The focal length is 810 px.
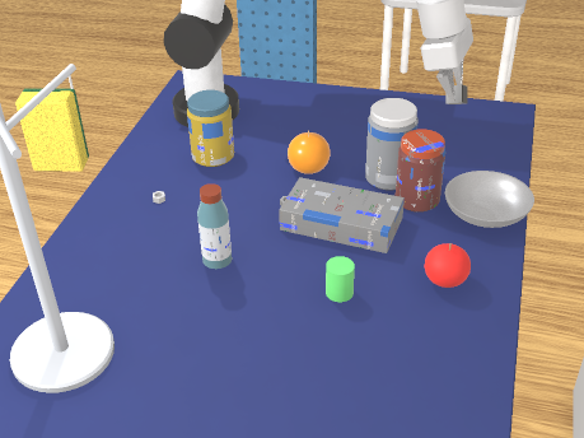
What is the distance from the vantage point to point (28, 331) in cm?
105.5

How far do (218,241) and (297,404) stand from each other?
277 millimetres

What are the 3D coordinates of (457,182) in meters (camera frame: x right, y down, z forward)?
(0.256, -0.056, 1.282)

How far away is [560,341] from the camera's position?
6.754 feet

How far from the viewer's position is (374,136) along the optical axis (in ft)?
4.134

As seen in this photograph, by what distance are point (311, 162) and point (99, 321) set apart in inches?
17.47

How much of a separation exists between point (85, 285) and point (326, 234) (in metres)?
0.362

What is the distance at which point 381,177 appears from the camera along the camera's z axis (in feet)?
4.249

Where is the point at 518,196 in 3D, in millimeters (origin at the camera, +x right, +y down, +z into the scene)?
(345, -34, 1265)

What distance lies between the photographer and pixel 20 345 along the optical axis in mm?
1035

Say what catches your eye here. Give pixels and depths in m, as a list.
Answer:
- sponge (54, 131): 0.904 m
- bowl (489, 199): 1.282 m
- jar (420, 169): 1.211 m

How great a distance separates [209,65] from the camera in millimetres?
1423

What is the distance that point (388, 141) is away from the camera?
1251mm

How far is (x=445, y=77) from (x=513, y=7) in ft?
4.462

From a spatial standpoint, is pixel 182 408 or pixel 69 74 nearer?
pixel 69 74

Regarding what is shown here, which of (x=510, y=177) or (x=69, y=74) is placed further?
(x=510, y=177)

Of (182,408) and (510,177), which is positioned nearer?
(182,408)

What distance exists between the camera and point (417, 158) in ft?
3.948
